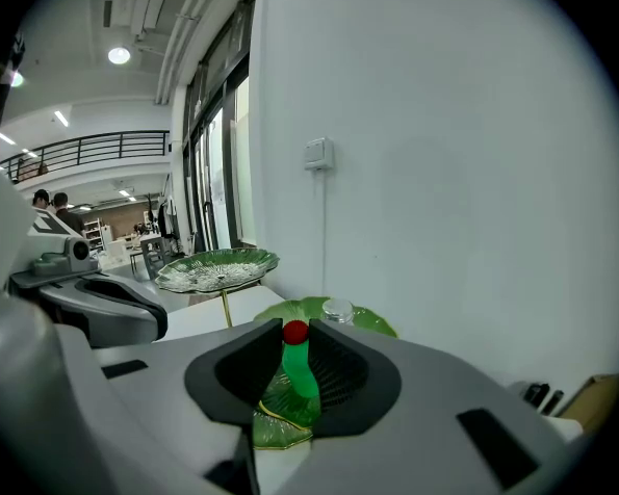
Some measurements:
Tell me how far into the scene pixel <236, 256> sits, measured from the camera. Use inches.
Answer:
10.5 in
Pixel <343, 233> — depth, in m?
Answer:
0.463 m
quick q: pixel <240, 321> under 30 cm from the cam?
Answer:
no
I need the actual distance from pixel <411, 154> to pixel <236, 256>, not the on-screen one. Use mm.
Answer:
433 mm
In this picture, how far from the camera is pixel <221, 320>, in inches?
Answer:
17.6 in
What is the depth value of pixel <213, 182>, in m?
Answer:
1.778 m
